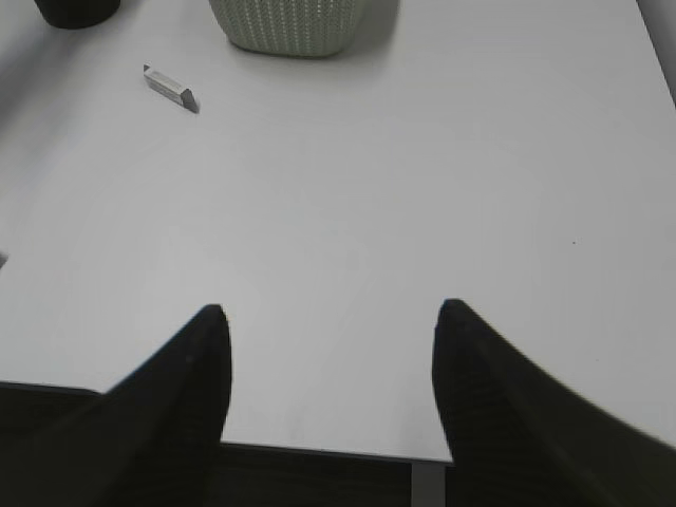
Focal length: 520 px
The basket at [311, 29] sits 0.383m from the gripper's fingertips.
